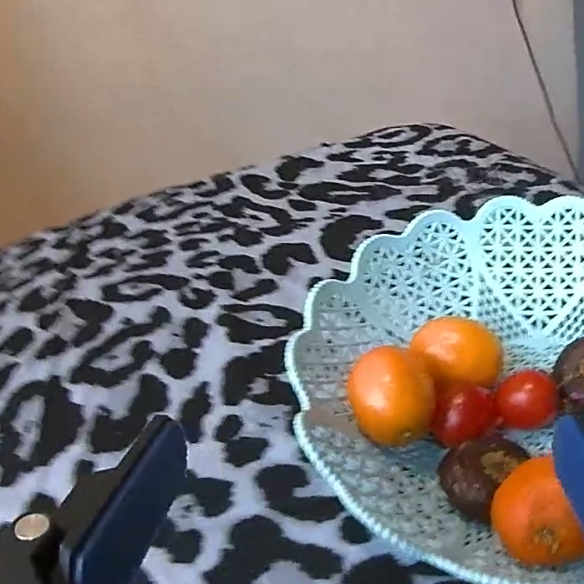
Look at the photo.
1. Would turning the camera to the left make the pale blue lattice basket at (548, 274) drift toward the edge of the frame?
yes
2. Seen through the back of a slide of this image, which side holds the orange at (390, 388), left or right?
left
